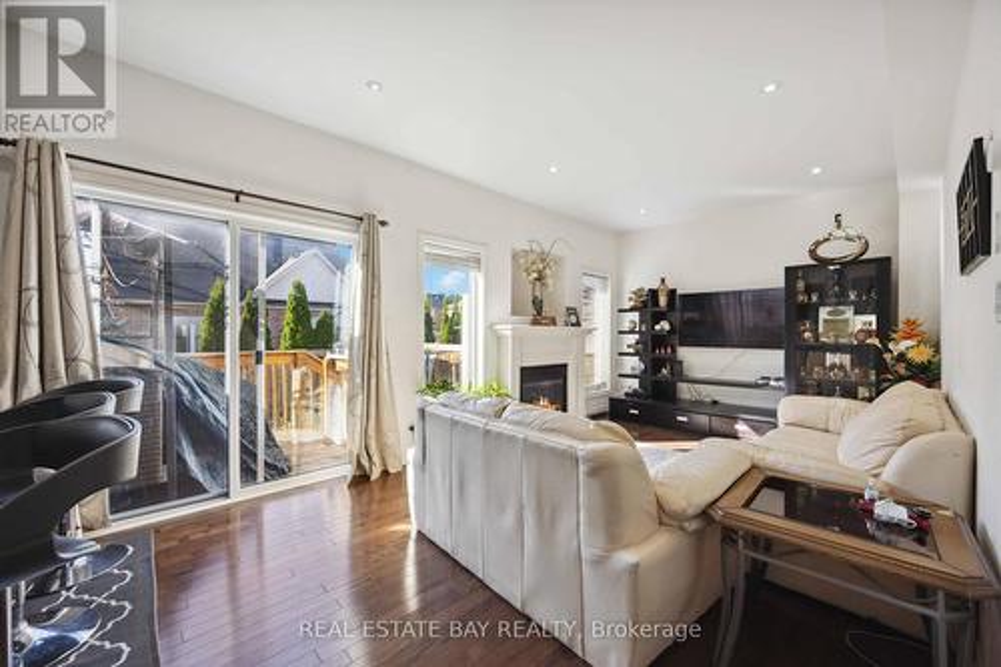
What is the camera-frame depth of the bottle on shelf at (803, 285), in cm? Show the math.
Edge pixels: (800, 271), (803, 302)
Physical span across the line of sight ~ 33.2 cm
Span in the image = sqrt((803 - 800)**2 + (302 - 271)**2) = 31 px
Focal length ~ 410 px
Distance from the camera = focal length * physical span / span in the image = 410 * 33.2 / 31 = 439.1 cm
